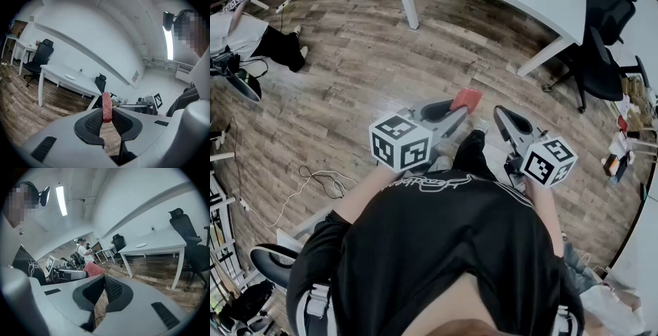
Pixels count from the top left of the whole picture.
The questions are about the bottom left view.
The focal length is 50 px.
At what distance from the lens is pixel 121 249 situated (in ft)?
3.442

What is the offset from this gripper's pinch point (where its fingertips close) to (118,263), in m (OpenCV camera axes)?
(0.595, 0.487, 2.071)

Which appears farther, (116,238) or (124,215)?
(116,238)

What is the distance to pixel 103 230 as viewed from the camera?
247.1 centimetres

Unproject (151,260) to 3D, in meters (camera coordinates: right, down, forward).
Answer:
(1.387, 0.269, 1.165)

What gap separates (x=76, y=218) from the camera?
2522 millimetres

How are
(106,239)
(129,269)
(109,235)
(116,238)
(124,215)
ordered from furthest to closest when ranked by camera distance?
(106,239), (109,235), (116,238), (124,215), (129,269)

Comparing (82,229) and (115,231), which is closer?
(115,231)

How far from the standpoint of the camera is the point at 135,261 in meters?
1.576

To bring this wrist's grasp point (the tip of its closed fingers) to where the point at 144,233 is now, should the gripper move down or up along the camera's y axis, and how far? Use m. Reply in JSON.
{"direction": "up", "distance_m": 0.586}

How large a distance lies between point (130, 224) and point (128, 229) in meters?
0.181

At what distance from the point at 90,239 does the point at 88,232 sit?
1819 millimetres

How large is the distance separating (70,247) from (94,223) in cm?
407.3

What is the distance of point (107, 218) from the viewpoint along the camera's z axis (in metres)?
1.867

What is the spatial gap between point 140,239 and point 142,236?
0.325 metres

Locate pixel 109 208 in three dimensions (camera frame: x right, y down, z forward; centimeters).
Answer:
(16.6, -161.7, 150.6)

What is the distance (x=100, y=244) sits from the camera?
3.550 metres

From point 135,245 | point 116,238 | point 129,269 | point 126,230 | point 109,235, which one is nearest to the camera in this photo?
point 135,245

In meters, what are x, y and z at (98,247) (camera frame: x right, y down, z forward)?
(-0.567, -0.344, 4.369)

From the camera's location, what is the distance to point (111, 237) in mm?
2482

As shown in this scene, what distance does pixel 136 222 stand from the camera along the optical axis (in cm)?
120.3

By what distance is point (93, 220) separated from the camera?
2720 mm

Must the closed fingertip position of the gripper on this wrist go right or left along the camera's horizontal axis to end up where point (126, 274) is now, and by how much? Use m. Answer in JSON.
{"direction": "right", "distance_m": 0.637}

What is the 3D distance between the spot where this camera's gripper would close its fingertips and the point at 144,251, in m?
0.661

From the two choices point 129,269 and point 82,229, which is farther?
point 82,229

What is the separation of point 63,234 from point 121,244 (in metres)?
3.269

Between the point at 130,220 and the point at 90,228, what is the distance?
2.499 m
